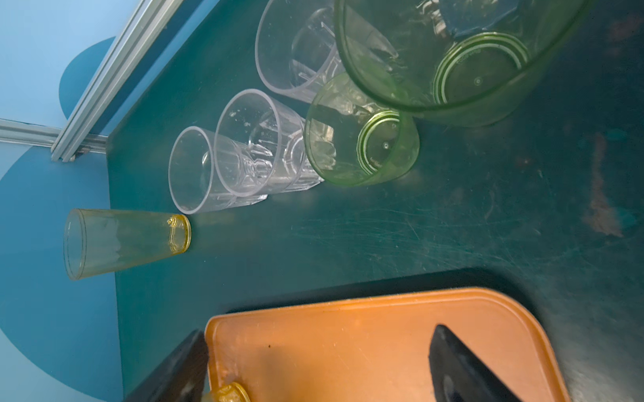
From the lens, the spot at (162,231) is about 0.387 m away.
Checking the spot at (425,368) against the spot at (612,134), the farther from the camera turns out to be the spot at (425,368).
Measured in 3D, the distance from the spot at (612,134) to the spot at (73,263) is 0.513 m.
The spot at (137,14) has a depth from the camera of 0.352 m.
